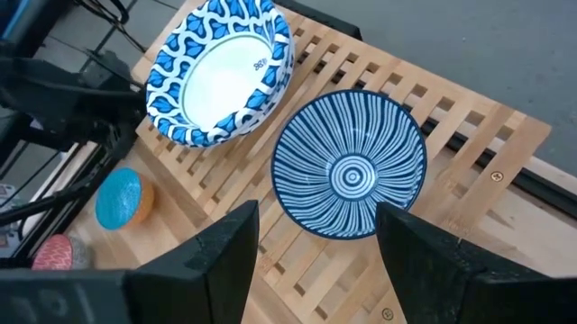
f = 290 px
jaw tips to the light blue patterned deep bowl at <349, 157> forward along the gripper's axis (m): 0.16
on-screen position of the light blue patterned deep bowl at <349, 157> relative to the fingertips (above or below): above
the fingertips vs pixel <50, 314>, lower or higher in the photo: higher
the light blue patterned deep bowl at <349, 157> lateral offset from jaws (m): right: 0.04
